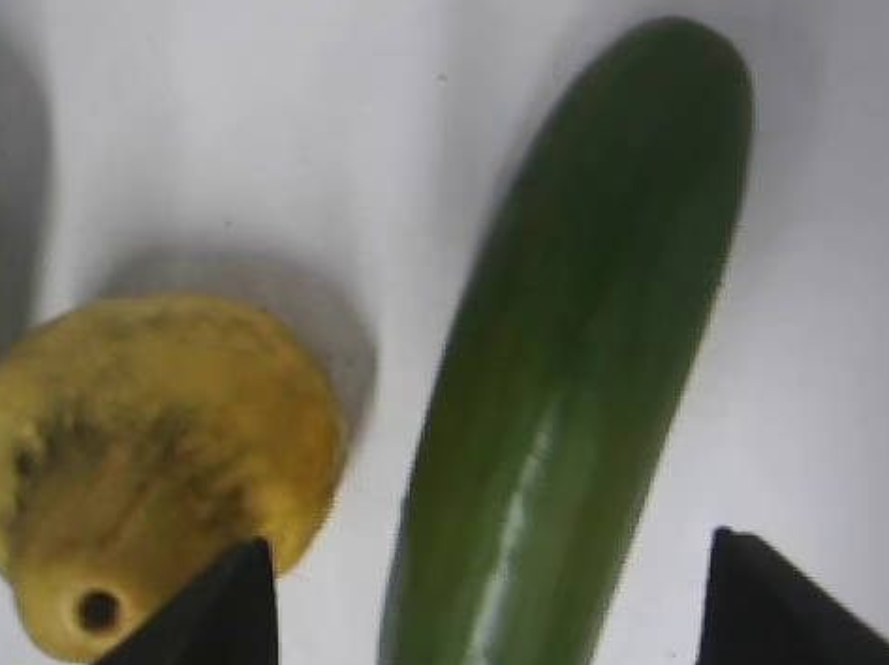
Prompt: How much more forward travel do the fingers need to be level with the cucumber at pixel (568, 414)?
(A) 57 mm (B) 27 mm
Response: (A)

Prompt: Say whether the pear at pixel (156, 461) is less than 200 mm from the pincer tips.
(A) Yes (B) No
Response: (A)

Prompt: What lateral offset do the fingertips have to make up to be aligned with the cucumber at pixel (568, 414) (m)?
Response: Right: 0.016 m

